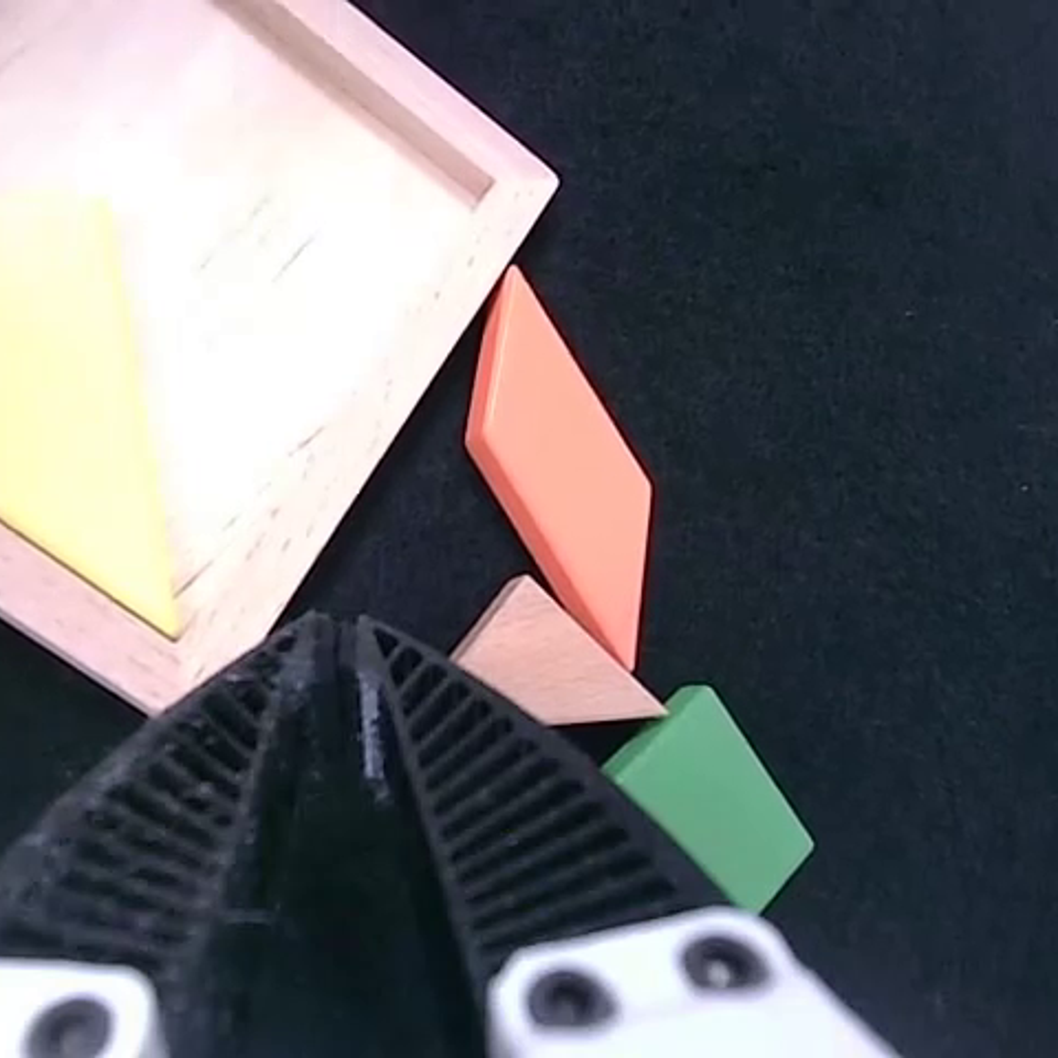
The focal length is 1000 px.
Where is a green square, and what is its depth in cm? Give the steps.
Pixel: (710, 796)
Opposite edges: (651, 723), (797, 870)
Span in the image = √((797 - 651)² + (870 - 723)²) = 207 px
True span ≈ 3.6 cm
Depth = focal length · true span / span in the image = 1000 · 3.6 / 207 = 17.4 cm
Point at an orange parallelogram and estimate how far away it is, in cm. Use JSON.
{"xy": [563, 463], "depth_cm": 17.9}
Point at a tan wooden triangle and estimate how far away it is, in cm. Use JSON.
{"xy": [552, 664], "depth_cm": 16.4}
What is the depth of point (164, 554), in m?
0.150
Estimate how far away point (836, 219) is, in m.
0.227
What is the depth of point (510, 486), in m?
0.172
